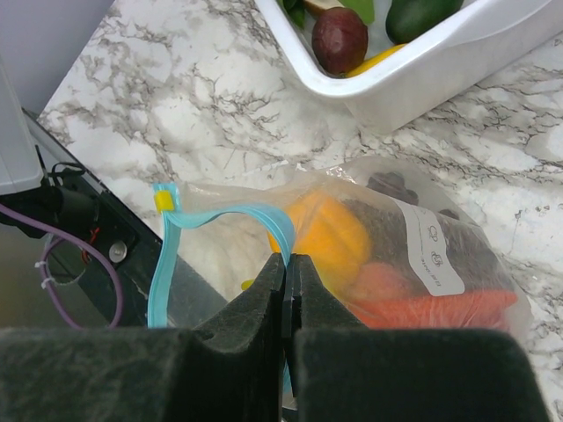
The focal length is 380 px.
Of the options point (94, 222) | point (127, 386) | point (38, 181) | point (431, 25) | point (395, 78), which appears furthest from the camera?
point (94, 222)

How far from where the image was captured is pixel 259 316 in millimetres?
84

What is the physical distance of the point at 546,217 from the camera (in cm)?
32.5

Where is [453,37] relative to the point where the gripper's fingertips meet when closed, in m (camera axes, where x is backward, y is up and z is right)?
(-0.105, 0.139, 0.115)

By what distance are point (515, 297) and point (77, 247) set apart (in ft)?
1.83

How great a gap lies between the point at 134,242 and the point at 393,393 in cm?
53.3

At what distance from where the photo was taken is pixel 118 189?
1.843 feet

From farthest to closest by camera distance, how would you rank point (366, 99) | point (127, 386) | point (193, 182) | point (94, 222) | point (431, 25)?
1. point (94, 222)
2. point (193, 182)
3. point (431, 25)
4. point (366, 99)
5. point (127, 386)

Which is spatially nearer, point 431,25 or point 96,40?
point 431,25

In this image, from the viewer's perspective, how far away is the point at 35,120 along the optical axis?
0.69 meters

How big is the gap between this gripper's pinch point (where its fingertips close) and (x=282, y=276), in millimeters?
32

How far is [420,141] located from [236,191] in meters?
0.22

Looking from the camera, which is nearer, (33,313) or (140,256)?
(140,256)

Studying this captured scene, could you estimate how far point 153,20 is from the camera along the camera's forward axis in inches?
24.17

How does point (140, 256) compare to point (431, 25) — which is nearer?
point (431, 25)

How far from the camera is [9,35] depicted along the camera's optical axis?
0.63 meters

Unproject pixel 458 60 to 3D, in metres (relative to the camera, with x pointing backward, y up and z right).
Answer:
(-0.297, 0.122, 0.143)

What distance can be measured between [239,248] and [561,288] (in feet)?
1.07

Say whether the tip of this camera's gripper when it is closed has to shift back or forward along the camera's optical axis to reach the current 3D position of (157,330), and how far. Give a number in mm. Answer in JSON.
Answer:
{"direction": "back", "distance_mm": 114}

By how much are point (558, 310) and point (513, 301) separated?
43mm

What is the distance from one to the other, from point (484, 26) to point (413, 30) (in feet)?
0.40

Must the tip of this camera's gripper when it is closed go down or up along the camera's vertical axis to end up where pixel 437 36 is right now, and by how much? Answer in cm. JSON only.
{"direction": "up", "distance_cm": 14.0}

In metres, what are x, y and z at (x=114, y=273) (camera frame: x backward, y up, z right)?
(-0.511, -0.082, -0.217)

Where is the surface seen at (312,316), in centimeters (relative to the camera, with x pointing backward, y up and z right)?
(-8.4, -2.3, 0.7)

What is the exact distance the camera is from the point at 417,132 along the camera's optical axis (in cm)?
39.4

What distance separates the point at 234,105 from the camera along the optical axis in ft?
1.66

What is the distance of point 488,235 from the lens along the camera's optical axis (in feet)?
1.12
